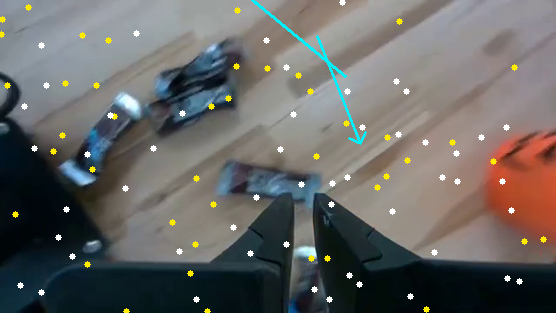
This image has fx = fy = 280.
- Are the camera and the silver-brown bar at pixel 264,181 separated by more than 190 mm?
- Yes.
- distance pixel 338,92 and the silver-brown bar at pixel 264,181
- approx 109 mm
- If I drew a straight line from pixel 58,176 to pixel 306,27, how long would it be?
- Looks like 240 mm.
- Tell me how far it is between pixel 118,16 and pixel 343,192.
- My estimate is 250 mm.
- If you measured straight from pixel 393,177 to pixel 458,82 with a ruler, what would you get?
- I get 122 mm.
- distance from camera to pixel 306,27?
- Close to 258 mm.
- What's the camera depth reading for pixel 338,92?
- Maybe 267 mm.
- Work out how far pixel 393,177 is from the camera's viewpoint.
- Somewhere near 281 mm.
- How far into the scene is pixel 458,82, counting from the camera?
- The camera is 290 mm from pixel 458,82.
